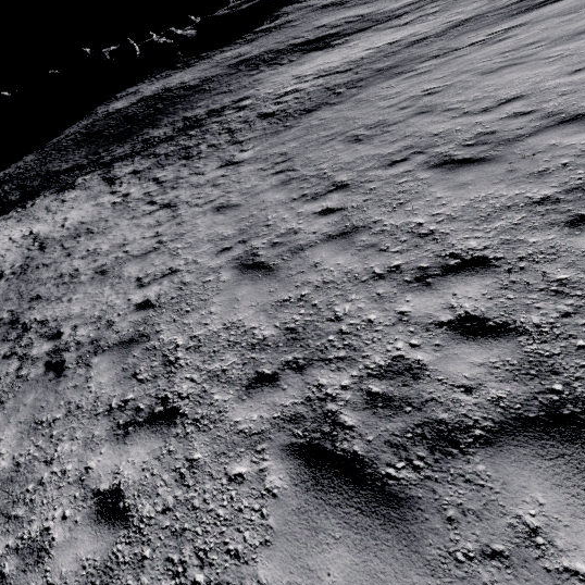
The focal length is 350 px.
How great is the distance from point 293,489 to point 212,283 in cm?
430

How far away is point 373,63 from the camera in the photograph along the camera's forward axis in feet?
61.4

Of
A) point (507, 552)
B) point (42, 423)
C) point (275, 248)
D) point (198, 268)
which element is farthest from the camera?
point (198, 268)

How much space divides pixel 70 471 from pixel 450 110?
34.4 feet

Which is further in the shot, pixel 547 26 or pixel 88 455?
pixel 547 26

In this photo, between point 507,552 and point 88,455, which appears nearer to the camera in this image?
point 507,552

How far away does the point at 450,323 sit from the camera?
3681mm

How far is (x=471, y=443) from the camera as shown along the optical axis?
8.81 ft

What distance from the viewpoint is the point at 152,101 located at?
3624cm

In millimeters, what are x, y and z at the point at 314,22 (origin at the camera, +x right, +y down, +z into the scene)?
(2437, -31180, 42321)

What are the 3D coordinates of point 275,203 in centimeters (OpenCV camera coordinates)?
(-43, -211, 849)

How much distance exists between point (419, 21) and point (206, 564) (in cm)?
3118

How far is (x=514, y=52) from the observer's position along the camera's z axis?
1080 cm

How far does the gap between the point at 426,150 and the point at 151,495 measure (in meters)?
7.71

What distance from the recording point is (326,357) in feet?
12.9

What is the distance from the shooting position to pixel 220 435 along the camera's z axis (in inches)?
142

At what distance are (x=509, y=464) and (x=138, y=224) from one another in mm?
12527

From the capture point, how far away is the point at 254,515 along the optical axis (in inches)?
110

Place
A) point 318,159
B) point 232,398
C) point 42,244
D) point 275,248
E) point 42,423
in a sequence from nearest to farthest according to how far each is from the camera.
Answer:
point 232,398 → point 42,423 → point 275,248 → point 318,159 → point 42,244

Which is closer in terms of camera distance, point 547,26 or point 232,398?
point 232,398

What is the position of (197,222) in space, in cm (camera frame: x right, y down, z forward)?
(-269, -195, 976)

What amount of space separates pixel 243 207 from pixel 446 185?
199 inches

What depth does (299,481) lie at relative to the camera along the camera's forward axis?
2910 mm
